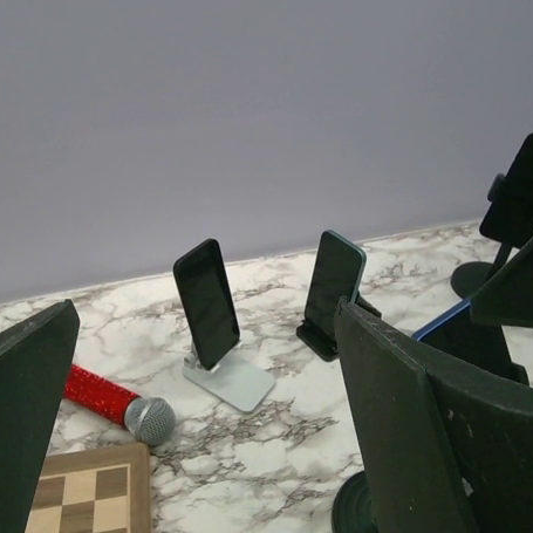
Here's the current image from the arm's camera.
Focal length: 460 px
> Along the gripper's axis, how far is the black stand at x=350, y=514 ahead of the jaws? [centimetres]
Moving straight along its axis, the tool tip reaches the level of the black stand at x=350, y=514 after 1 cm.
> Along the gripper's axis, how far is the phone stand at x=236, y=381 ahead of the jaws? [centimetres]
Moving straight along its axis, the tool tip reaches the level of the phone stand at x=236, y=381 after 17 cm.
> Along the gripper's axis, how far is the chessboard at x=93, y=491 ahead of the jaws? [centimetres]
Moving straight along its axis, the tool tip reaches the level of the chessboard at x=93, y=491 after 3 cm.
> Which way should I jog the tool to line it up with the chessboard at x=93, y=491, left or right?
The side of the gripper that the chessboard at x=93, y=491 is on is the left.
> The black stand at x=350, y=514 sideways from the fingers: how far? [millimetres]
Compared with the fingertips, the black stand at x=350, y=514 sits off to the side by 127 mm right.
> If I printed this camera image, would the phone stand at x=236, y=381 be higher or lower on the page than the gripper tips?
In the camera image, the phone stand at x=236, y=381 appears lower than the gripper tips.
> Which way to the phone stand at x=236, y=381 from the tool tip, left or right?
To line up with the phone stand at x=236, y=381, the gripper must shift right.
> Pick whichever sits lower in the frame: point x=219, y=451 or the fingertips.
Point x=219, y=451 is lower in the frame.
